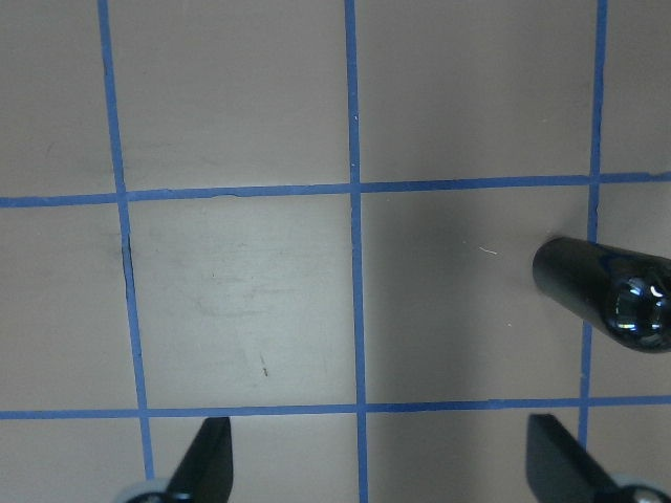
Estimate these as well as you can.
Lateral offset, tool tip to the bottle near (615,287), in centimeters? right: 18.8 centimeters
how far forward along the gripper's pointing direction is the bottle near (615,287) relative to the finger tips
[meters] approximately 0.191 meters
